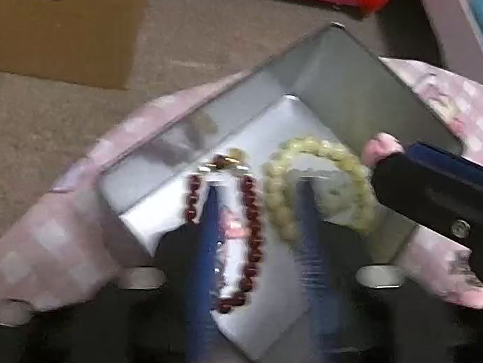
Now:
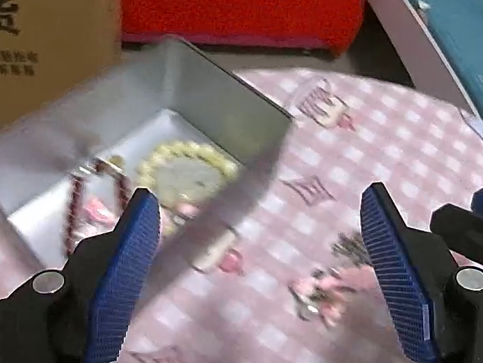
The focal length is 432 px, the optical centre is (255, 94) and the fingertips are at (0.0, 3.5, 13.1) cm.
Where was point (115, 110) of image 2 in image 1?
[239, 97]
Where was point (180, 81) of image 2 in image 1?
[324, 68]
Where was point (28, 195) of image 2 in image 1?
[142, 194]
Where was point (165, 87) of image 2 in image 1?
[301, 77]
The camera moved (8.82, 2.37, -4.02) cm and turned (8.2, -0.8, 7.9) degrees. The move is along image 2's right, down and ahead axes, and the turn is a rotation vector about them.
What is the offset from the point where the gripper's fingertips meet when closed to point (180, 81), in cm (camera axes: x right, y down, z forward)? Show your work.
Same point in image 1: (324, 68)
Lens distortion: small
With the camera's turn undone = (324, 68) rotated by (-8.2, 0.8, -7.9) degrees = (330, 120)
Disparity in x = 330 - 180 = 150 px
Pixels from centre = 330 - 255 = 75 px
Depth = (focal length * move right - pixels from centre * move ahead) / disparity = (432 * 8.82 - 75 * (-4.02)) / 150 = (3810.24 - (-301.5)) / 150 = 4111.74 / 150 = 27.4 cm
Right of the camera = (x - centre x) * depth / focal length = (180 - 255) * 27.4 / 432 = -4.8 cm
Down from the camera = (y - centre y) * depth / focal length = (81 - 94) * 27.4 / 432 = -0.8 cm
From the fingertips = (right, down, depth) - fingertips = (-4.8, -0.8, 27.4) - (0.0, 3.5, 13.1) = (-4.8, -4.3, 14.3) cm
Between the fingers? no
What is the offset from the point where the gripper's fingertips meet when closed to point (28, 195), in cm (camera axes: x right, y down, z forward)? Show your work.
Same point in image 1: (142, 194)
Lens distortion: too large to triangulate
Estimated depth: about 22.0 cm
Right of the camera: about -13.1 cm
Down from the camera: about 5.8 cm
From the fingertips = (right, down, depth) - fingertips = (-13.1, 5.8, 22.0) - (0.0, 3.5, 13.1) = (-13.1, 2.3, 8.9) cm
Between the fingers? no
